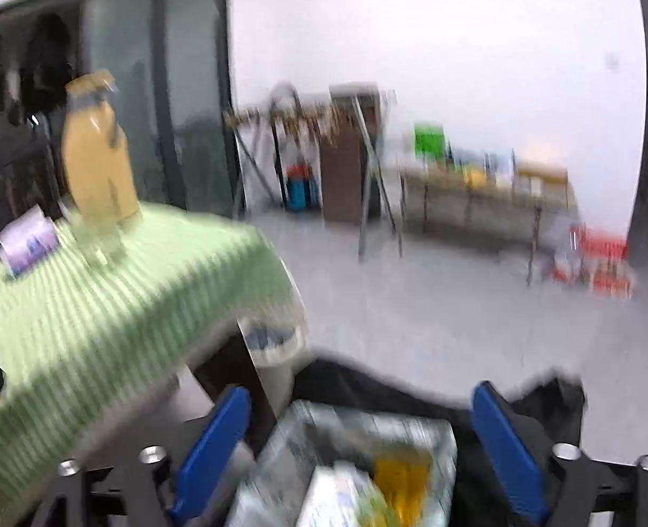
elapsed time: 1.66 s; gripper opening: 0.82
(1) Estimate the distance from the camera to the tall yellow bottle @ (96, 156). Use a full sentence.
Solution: The camera sees the tall yellow bottle @ (96, 156) at a depth of 0.5 m.
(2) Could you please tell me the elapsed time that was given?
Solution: 1.66 s
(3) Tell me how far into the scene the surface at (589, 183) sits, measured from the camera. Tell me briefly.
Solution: The surface at (589, 183) is at a depth of 1.5 m.
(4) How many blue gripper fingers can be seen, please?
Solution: Two
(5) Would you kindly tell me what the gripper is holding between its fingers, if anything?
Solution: Nothing, it's open
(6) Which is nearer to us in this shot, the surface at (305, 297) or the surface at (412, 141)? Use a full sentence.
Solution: Out of the surface at (305, 297) and the surface at (412, 141), closest to the camera is the surface at (305, 297).
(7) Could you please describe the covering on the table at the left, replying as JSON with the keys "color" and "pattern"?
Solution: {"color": "green", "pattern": "striped"}
